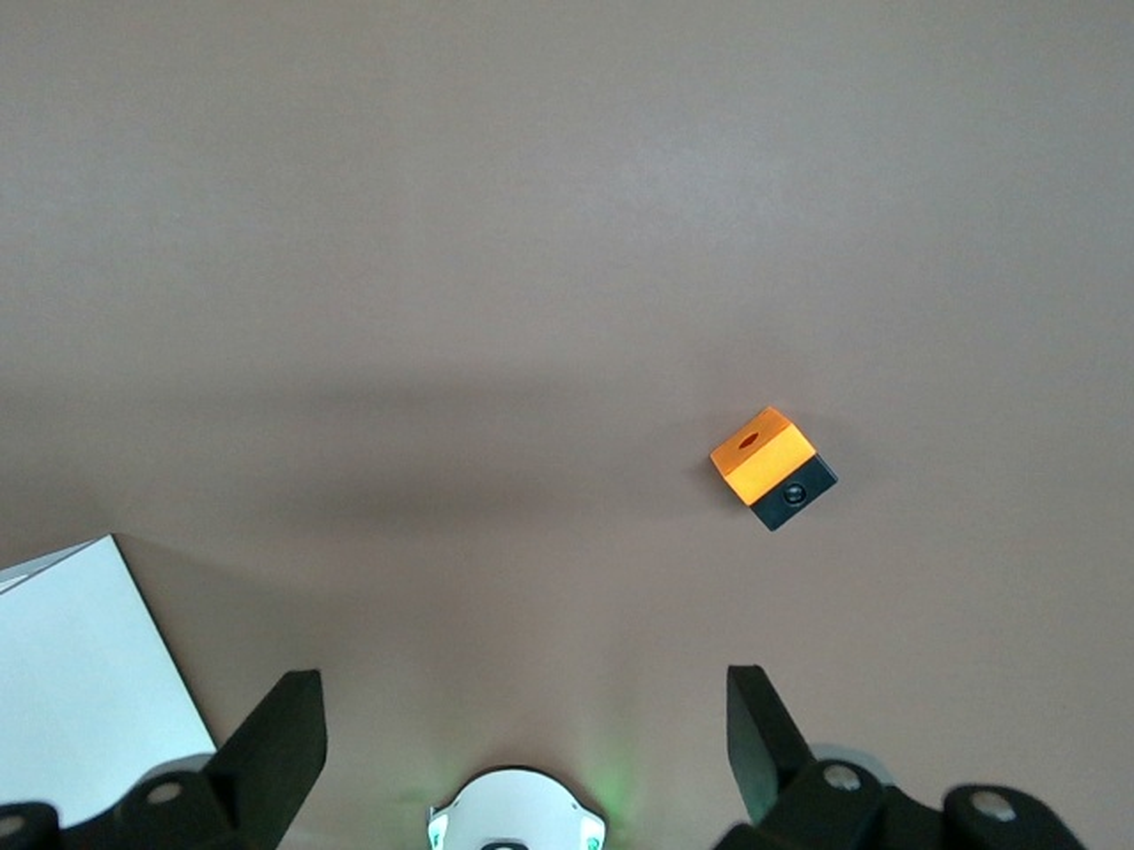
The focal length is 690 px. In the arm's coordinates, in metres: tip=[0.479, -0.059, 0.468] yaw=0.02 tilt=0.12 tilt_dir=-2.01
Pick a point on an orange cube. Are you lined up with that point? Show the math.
Orange cube: at (773, 468)
Spot straight below the gripper: (580, 380)
Gap right in the picture: about 0.159 m
Gap up in the picture: about -0.062 m
Picture right, in the arm's axes = (cos(yaw), sin(yaw)) = (cos(0.02), sin(0.02)) = (1.000, 0.020)
Picture up, in the arm's axes = (-sin(yaw), cos(yaw)) = (-0.020, 1.000)
Move = gap right * picture right + gap up * picture up = 0.159 * (1.000, 0.020) + (-0.062) * (-0.020, 1.000) = (0.160, -0.059) m
Goal = tip + move = (0.479, -0.059) + (0.160, -0.059) = (0.639, -0.118) m
Length of the move = sqrt(0.160^2 + (-0.059)^2) = 0.171 m
Lined up (within 0.02 m)? 0.171 >= 0.02, so no
